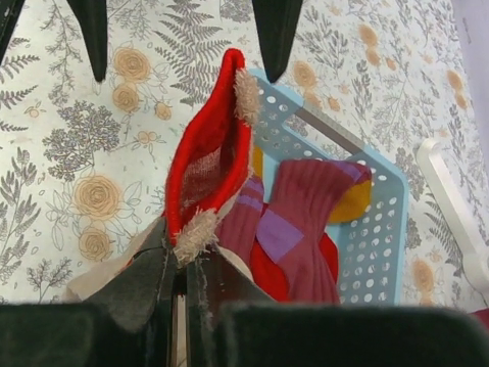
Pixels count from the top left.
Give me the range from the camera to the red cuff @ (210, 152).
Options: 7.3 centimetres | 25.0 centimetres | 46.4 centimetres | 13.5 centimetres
13.5 centimetres
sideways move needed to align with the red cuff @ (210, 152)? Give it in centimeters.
Right 0.9 centimetres.
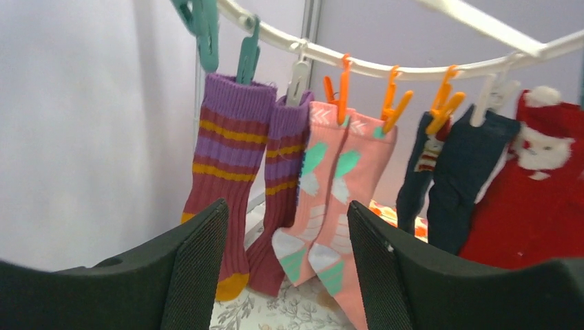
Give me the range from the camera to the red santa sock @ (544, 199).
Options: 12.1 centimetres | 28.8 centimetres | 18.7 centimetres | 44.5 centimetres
28.8 centimetres
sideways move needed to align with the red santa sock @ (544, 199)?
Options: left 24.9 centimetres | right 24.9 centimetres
right 24.9 centimetres
